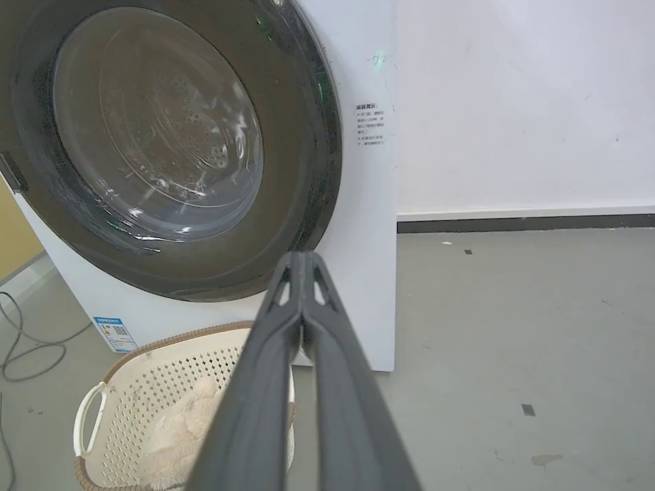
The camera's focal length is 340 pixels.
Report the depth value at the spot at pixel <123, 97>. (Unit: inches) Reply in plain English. In this image, the depth of the spot at pixel <123, 97> is roughly 16.9 inches.
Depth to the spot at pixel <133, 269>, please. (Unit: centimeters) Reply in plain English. Measured from the camera, the spot at pixel <133, 269> is 50.4 centimeters away.
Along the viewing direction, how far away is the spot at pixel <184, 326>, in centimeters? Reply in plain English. From where the picture was taken, the spot at pixel <184, 326> is about 61.9 centimeters away.
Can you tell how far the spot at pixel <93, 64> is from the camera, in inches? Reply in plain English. From the viewpoint of this photo, the spot at pixel <93, 64> is 15.5 inches away.
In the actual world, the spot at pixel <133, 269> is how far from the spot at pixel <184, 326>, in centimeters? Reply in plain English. Measured in 3D, the distance from the spot at pixel <133, 269> to the spot at pixel <184, 326> is 16.9 centimeters.
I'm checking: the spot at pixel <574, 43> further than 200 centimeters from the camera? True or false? false
